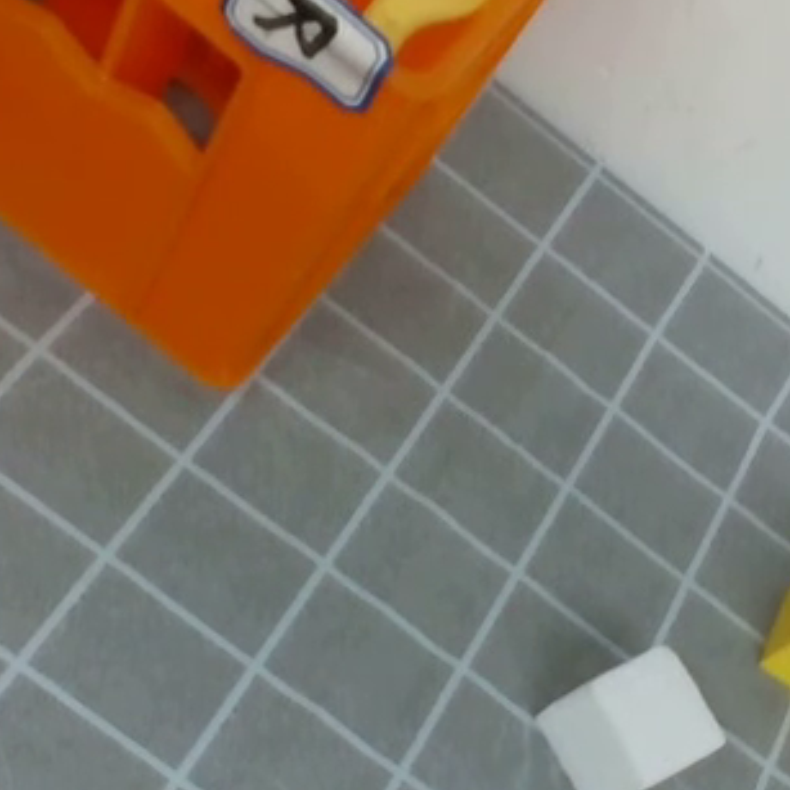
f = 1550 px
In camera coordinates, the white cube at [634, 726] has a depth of 419 mm.
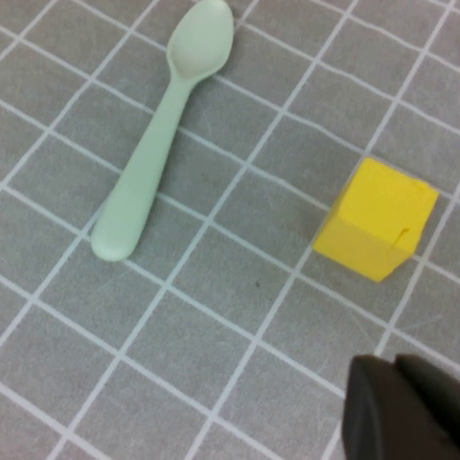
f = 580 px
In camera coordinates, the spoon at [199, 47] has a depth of 318 mm.
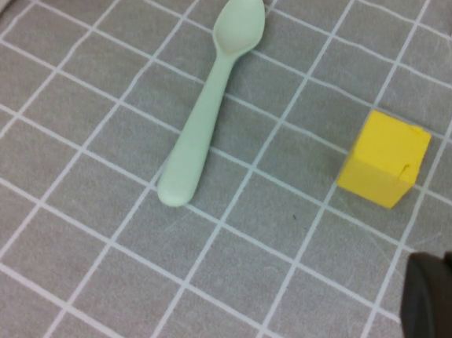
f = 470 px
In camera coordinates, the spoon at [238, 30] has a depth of 327 mm.
